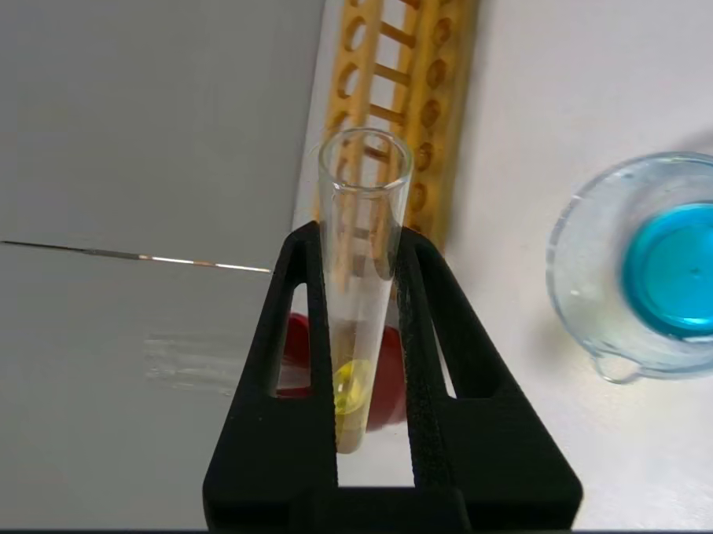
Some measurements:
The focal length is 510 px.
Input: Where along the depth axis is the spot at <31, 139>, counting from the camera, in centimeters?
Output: Maybe 38.6 cm.
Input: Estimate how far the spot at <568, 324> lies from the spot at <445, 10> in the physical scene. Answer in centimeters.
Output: 23.9 cm
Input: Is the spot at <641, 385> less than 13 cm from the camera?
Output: No.
